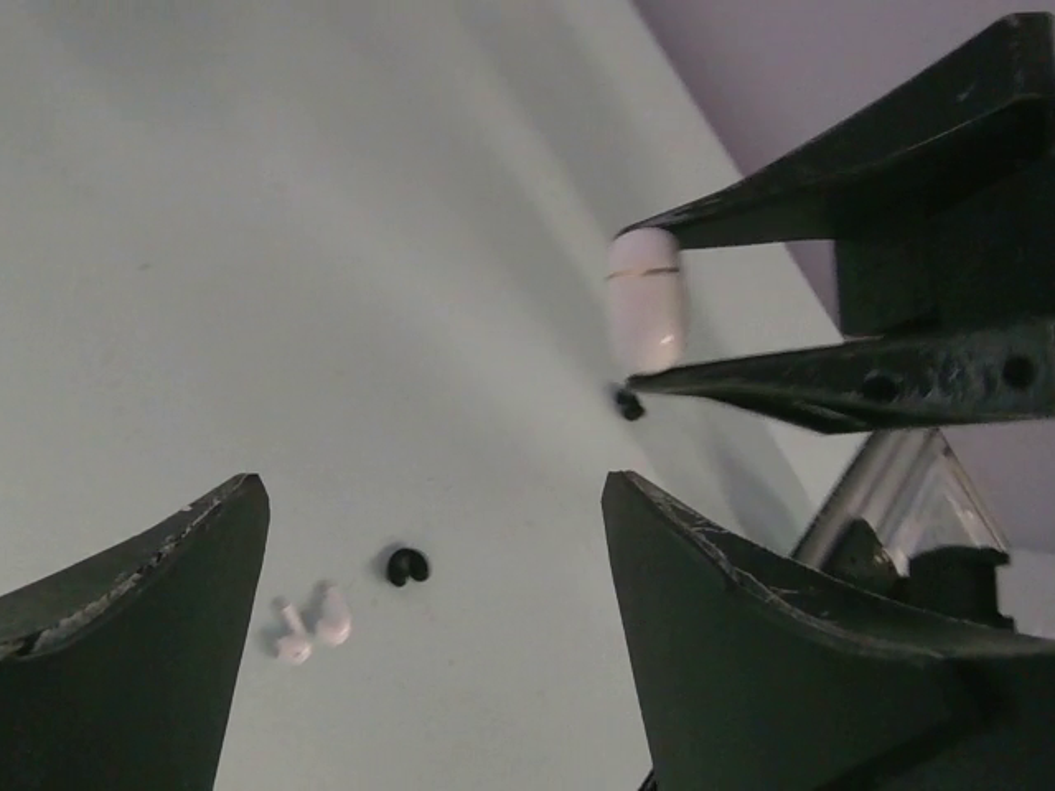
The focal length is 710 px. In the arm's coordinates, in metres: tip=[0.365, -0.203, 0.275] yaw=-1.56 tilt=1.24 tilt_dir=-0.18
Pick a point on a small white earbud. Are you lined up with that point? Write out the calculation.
Small white earbud: at (335, 618)
Where the gripper would land if lowered straight down: (197, 577)
Offset right in the picture: about 0.078 m
Offset up in the picture: about -0.021 m
Picture right, in the arm's axes = (cos(yaw), sin(yaw)) = (cos(-1.56), sin(-1.56)) = (0.011, -1.000)
Picture up, in the arm's axes = (-sin(yaw), cos(yaw)) = (1.000, 0.011)
Move = offset right * picture right + offset up * picture up = 0.078 * (0.011, -1.000) + (-0.021) * (1.000, 0.011) = (-0.020, -0.078) m
New position = tip + move = (0.365, -0.203) + (-0.020, -0.078) = (0.345, -0.281) m
Length of the move = sqrt((-0.020)^2 + (-0.078)^2) = 0.081 m
Lined up (within 0.02 m)? 0.081 >= 0.02, so no
